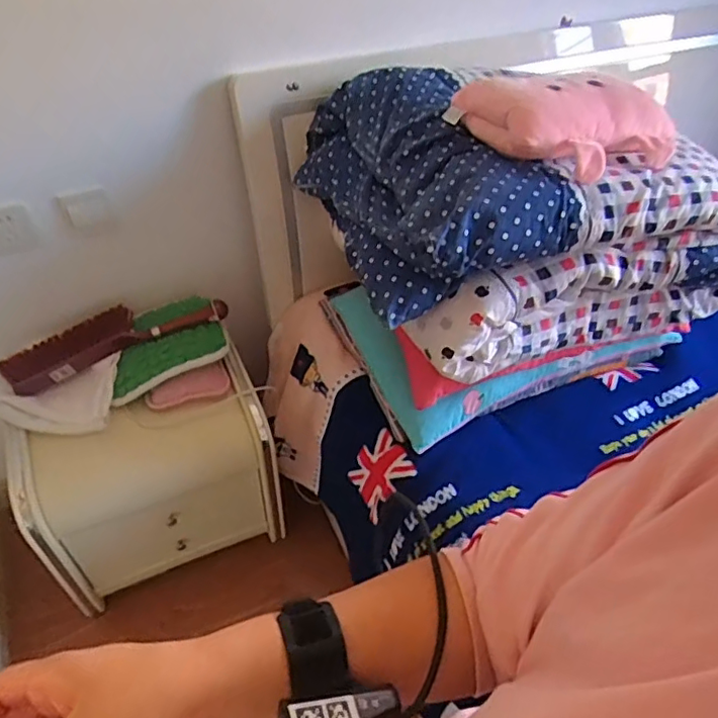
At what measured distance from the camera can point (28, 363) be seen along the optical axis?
115.4 cm

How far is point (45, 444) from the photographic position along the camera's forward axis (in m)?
1.117

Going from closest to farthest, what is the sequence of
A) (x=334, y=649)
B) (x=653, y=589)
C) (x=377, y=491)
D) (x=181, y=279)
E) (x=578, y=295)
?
(x=653, y=589) < (x=334, y=649) < (x=578, y=295) < (x=377, y=491) < (x=181, y=279)

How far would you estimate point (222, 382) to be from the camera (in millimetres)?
1223

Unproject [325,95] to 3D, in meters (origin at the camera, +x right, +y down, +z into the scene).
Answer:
(-0.063, -0.487, 1.087)

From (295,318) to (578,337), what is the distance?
0.595 metres

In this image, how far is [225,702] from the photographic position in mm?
329

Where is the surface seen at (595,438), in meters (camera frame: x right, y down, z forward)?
(0.437, 0.147, 1.089)

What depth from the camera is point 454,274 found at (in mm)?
803

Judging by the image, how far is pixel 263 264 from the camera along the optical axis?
1.286m

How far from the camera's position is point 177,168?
1.161 meters

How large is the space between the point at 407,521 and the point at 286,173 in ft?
2.276

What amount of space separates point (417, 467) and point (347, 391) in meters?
0.226

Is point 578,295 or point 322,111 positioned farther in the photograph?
point 322,111

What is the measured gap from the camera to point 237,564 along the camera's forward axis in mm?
1447

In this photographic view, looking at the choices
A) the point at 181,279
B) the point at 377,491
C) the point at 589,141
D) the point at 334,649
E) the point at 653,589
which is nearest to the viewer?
the point at 653,589

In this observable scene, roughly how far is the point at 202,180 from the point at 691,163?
0.873m

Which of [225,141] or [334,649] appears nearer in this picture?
[334,649]

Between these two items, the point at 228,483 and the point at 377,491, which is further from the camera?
the point at 228,483

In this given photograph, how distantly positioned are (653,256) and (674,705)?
82.7cm

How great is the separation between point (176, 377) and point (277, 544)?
21.00 inches

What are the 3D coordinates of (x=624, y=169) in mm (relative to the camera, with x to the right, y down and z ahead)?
(389, -278, 862)

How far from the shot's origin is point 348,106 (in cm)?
102.3
